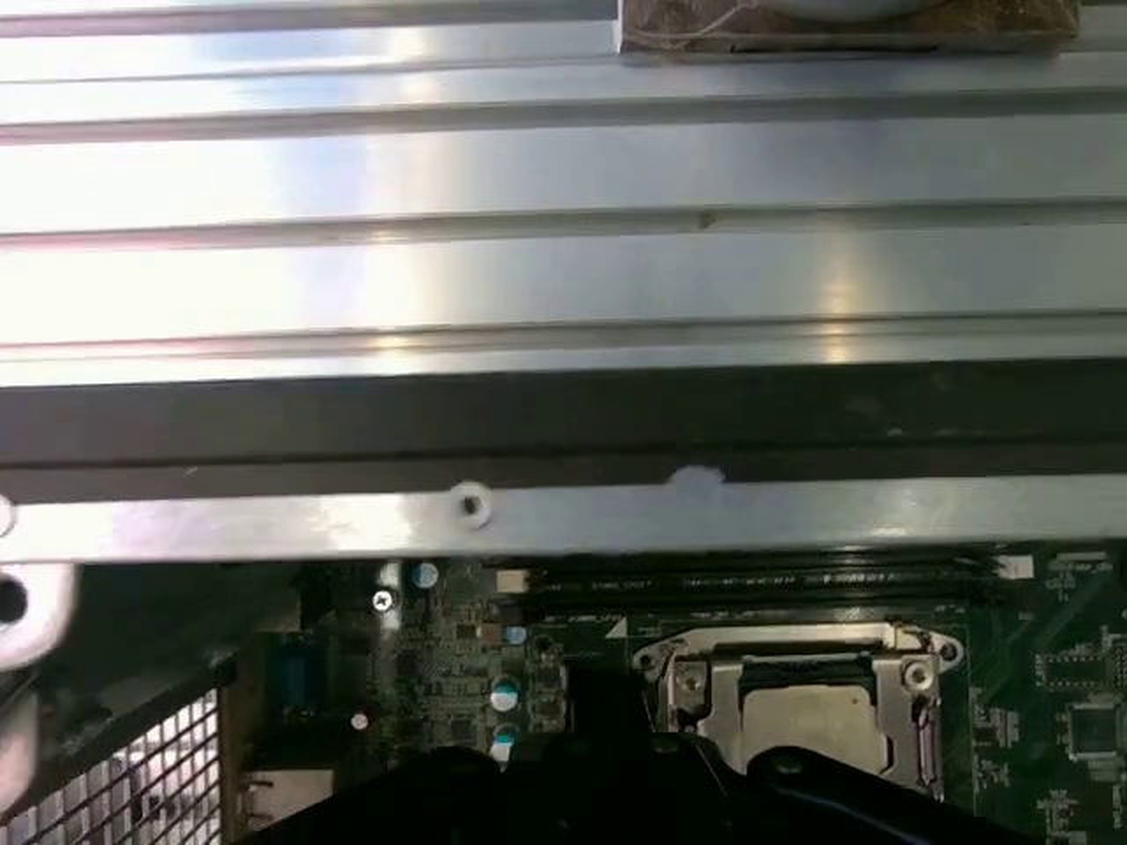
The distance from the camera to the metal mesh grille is 6.1in.
